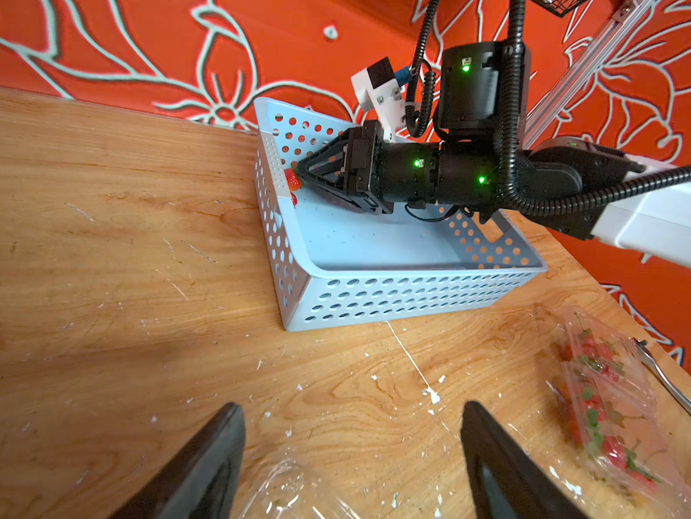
The estimated depth of the surface at (351, 280) from the camera is 7.9 inches.
In this image, the depth of the surface at (306, 382) is roughly 8.5 inches.
Checking the surface at (318, 98) against the surface at (293, 290), the farther from the camera turns out to be the surface at (318, 98).
Judging by eye, the surface at (397, 114) is 11.1 inches from the camera.
In the real scene, the surface at (351, 280) and the surface at (79, 255) are separated by 7.5 inches, point to point.
The surface at (79, 255) lies at roughly 8.2 inches from the camera.
From where the picture was taken, the surface at (679, 237) is about 7.4 inches away.
